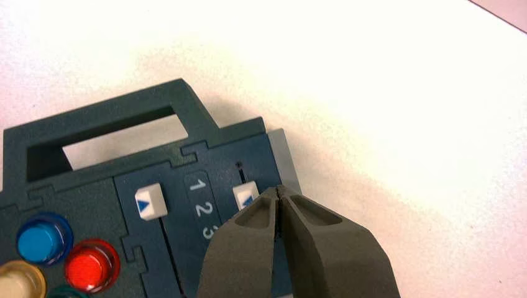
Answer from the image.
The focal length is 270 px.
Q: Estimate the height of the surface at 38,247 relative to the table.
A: 0.10m
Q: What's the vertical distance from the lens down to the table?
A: 0.25m
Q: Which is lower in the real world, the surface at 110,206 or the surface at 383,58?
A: the surface at 383,58
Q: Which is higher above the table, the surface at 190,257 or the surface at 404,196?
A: the surface at 190,257
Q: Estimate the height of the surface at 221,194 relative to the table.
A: 0.09m
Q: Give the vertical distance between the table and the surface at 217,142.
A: 0.09m
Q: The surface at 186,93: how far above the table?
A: 0.09m
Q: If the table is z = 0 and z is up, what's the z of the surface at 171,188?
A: 0.09m
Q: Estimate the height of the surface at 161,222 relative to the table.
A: 0.09m
